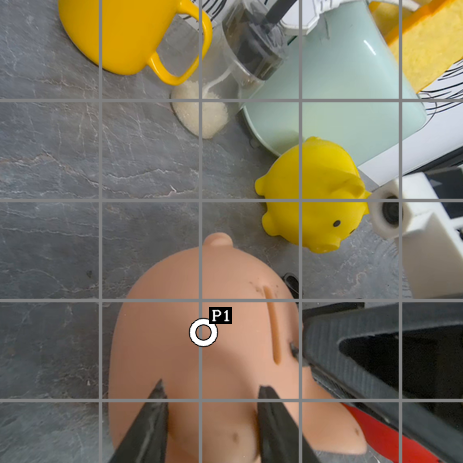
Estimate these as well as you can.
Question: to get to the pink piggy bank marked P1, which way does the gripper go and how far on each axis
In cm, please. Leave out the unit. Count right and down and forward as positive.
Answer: [-0.3, -0.9, 1.9]

